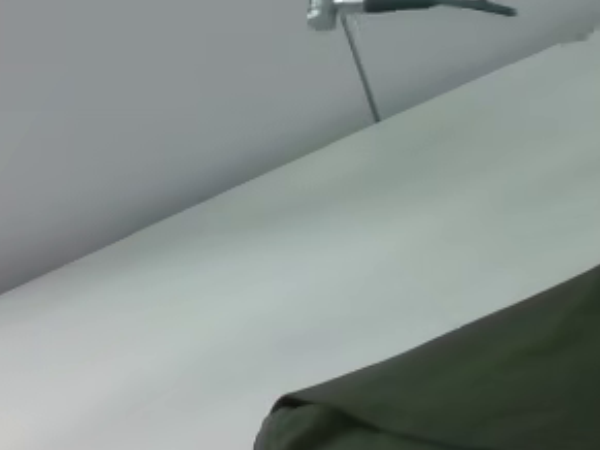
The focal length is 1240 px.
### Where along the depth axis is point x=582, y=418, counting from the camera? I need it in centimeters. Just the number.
51.6

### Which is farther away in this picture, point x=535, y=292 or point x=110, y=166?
point x=110, y=166

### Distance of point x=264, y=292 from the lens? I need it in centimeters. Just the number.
74.5

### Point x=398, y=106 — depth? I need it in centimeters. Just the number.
98.1

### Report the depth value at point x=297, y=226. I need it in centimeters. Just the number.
82.3

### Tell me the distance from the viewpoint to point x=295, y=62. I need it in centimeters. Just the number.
94.6

